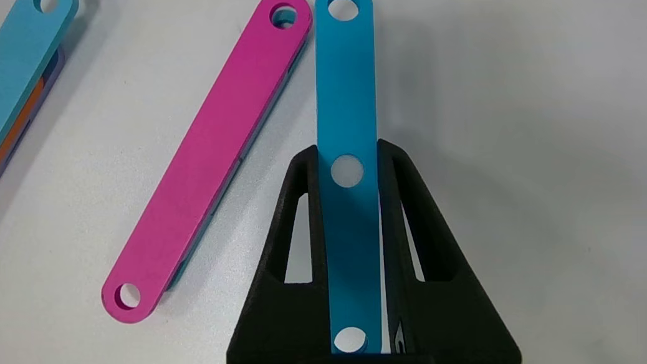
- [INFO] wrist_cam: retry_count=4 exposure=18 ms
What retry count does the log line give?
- 4 retries
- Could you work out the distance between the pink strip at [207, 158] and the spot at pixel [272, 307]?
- About 7.4 centimetres apart.
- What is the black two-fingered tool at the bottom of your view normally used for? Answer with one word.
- Gripping
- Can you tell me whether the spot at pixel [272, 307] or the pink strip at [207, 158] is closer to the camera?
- The spot at pixel [272, 307], it seems.
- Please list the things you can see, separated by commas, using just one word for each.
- strips, gripper, surface
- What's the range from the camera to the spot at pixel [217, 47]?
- About 15.2 centimetres.
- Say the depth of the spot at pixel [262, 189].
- The camera is 15.1 centimetres from the spot at pixel [262, 189].
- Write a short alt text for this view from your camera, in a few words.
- Black gripper around a blue strip
